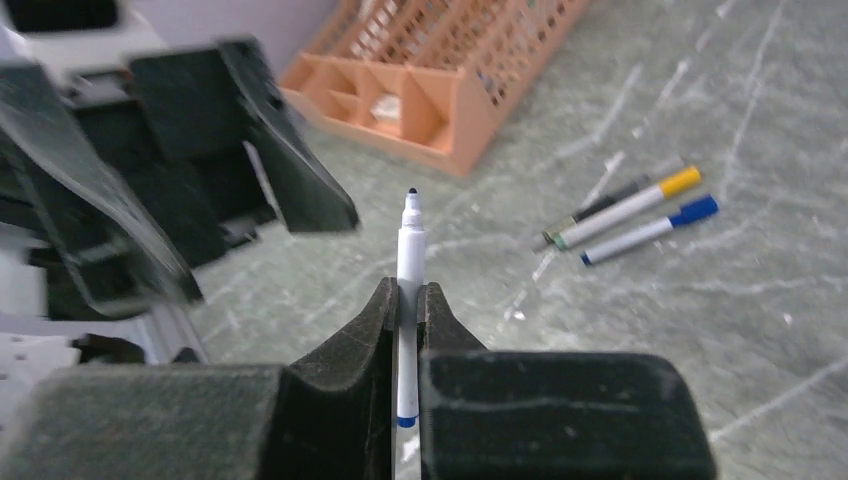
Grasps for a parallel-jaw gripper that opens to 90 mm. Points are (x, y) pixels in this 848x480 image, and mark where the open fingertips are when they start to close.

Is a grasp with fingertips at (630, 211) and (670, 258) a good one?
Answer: No

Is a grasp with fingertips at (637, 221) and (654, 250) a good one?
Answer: Yes

